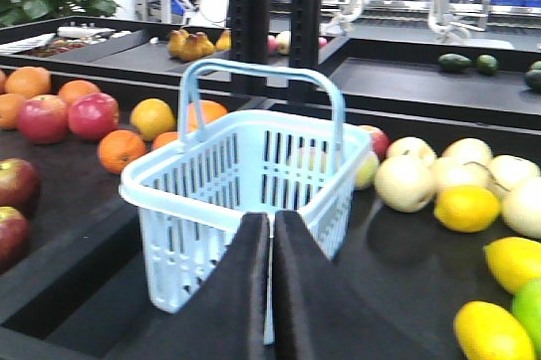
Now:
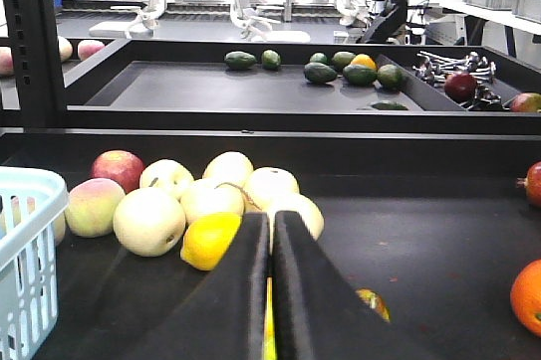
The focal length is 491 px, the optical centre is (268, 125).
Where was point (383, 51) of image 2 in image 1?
out of view
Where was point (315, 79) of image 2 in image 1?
[537, 86]
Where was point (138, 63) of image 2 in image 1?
[353, 59]
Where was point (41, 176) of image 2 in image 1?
[349, 129]
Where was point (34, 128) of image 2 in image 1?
[295, 102]
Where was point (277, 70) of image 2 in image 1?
[492, 75]
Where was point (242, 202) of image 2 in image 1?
[488, 180]
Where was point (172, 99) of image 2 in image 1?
[393, 92]
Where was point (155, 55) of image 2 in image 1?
[370, 52]
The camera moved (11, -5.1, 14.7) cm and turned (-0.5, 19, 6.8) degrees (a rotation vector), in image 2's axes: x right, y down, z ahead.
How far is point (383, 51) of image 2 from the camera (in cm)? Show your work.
Same point in image 1: out of view, so can't triangulate
Estimated depth ≈ 158.9 cm
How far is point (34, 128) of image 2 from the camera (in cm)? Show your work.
Same point in image 1: (295, 102)
Lens distortion: small
With the camera's turn undone = (295, 102) rotated by (0.5, -19, -6.8) degrees = (126, 104)
Disparity in x = 126 - 34 = 92 px
Pixels from centre = 126 - 268 = -142 px
Depth = (focal length × move right - pixels from centre × move ahead) / disparity = (491 × 11 - (-142) × 14.7) / 92 = (5401 - (-2087.4)) / 92 = 7488.4 / 92 = 81.4 cm
